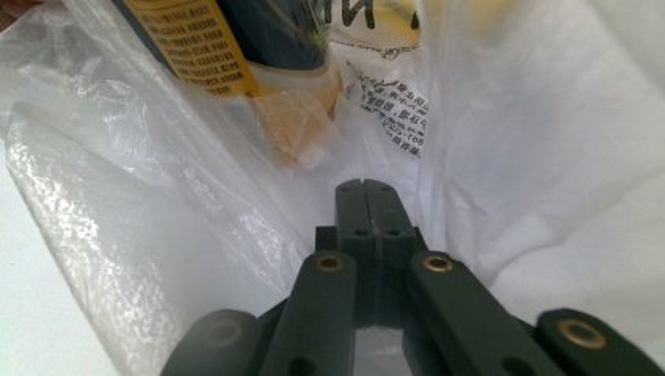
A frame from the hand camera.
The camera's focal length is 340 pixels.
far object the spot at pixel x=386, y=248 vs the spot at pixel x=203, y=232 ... The spot at pixel x=203, y=232.
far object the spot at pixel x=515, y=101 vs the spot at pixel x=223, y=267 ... The spot at pixel x=515, y=101.
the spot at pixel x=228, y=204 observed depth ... 13.5 centimetres.
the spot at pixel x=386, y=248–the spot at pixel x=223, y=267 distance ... 7.6 centimetres.
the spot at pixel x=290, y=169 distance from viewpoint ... 13.8 centimetres.
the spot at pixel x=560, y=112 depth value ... 14.5 centimetres.
